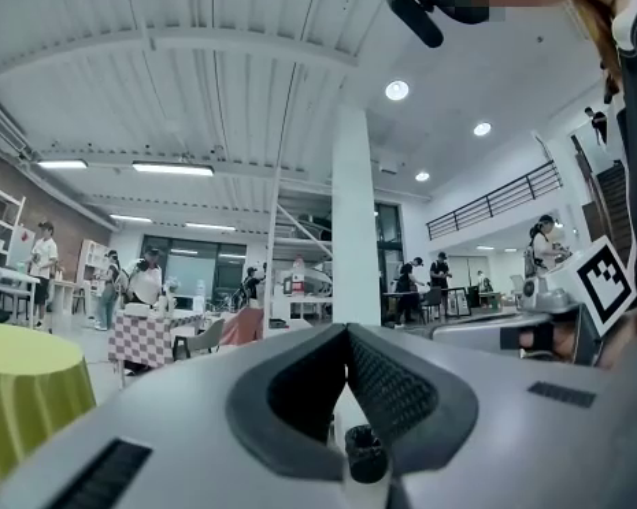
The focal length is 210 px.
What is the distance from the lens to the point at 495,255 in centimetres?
665.9

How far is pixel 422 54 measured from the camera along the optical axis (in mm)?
2523

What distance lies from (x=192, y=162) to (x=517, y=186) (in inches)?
308.57

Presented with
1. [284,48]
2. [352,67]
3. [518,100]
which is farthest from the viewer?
[518,100]

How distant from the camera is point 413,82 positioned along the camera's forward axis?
10.599ft

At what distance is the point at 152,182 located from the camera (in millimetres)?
3306

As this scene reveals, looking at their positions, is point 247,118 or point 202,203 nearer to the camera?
point 247,118

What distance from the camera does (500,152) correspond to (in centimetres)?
468.9

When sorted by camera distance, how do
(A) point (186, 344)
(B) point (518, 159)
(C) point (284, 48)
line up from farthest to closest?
(B) point (518, 159), (A) point (186, 344), (C) point (284, 48)

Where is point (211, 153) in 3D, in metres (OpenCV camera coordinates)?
(-1.577, -1.401, 2.627)

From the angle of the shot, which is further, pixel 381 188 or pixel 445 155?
pixel 381 188

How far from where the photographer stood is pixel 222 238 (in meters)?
5.22

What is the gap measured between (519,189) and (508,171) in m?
0.73

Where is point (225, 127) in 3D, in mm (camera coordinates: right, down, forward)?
(-1171, -1496, 2143)

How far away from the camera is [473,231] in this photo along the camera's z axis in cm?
577.1

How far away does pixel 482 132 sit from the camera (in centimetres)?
427.3

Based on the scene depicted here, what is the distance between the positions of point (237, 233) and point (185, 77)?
4.16 metres

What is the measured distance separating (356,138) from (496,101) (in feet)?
17.18

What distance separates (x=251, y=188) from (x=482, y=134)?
6.57 meters

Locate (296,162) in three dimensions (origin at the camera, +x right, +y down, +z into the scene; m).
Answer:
(-0.344, -1.355, 2.859)

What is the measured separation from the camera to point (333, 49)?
1.18 m

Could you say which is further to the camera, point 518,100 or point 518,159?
point 518,159

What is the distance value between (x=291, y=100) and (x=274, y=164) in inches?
48.65
